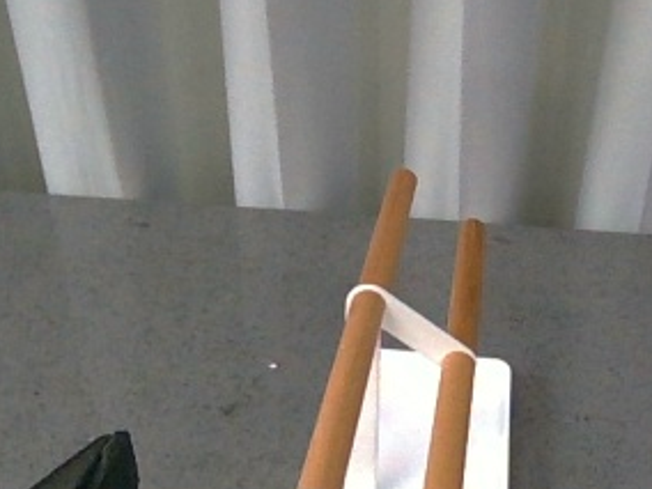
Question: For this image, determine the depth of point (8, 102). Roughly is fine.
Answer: Its depth is about 768 mm.

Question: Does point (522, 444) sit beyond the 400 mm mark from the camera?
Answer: Yes

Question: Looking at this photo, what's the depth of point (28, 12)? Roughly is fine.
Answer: The depth is 687 mm.

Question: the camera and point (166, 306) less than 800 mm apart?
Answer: Yes

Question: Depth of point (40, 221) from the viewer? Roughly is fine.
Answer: 744 mm.

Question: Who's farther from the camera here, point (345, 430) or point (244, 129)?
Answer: Point (244, 129), I'd say.

